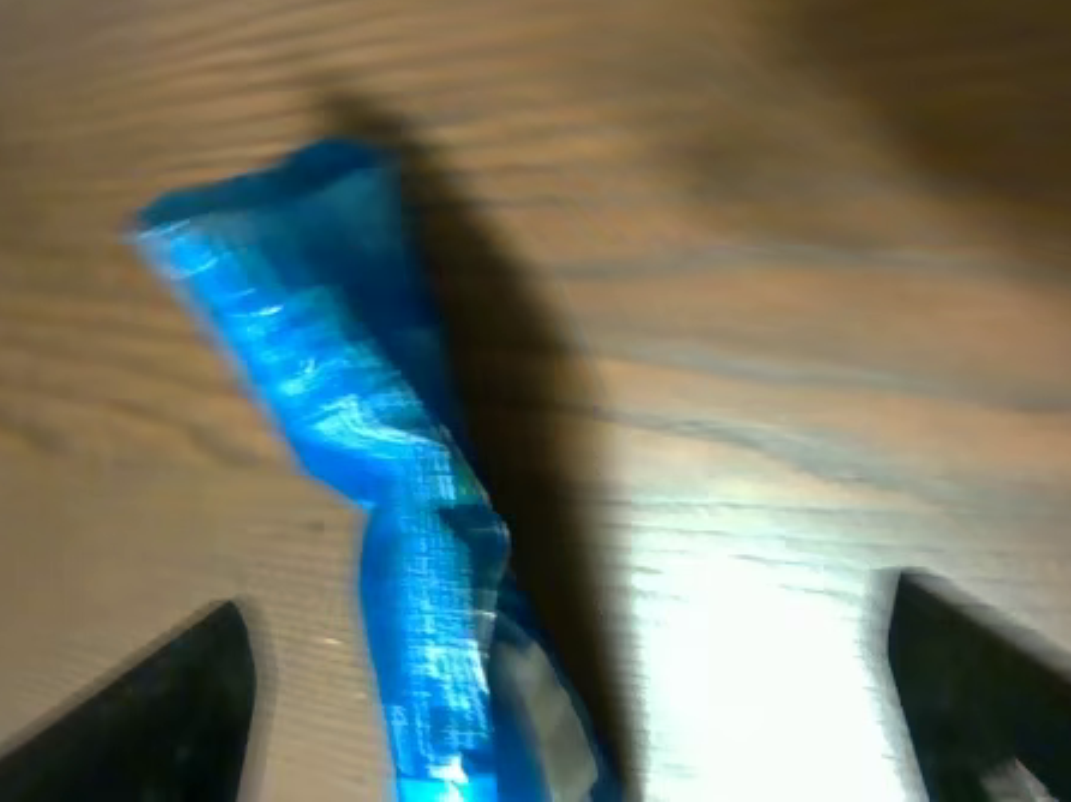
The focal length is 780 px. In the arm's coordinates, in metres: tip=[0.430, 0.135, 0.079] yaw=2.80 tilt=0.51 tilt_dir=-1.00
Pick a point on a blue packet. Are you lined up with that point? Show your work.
Blue packet: pixel (279, 248)
Where the gripper would land: (709, 478)
Offset right in the picture: about -0.085 m
Offset up in the picture: about 0.051 m
Picture right, in the arm's axes = (cos(yaw), sin(yaw)) = (cos(2.80), sin(2.80)) = (-0.942, 0.335)
Picture up, in the arm's axes = (-sin(yaw), cos(yaw)) = (-0.335, -0.942)
Move = offset right * picture right + offset up * picture up = -0.085 * (-0.942, 0.335) + 0.051 * (-0.335, -0.942) = (0.063, -0.077) m
Goal = tip + move = (0.430, 0.135) + (0.063, -0.077) = (0.493, 0.058) m
Distance to move = sqrt(0.063^2 + (-0.077)^2) = 0.099 m
Lined up (within 0.02 m)? 0.099 >= 0.02, so no
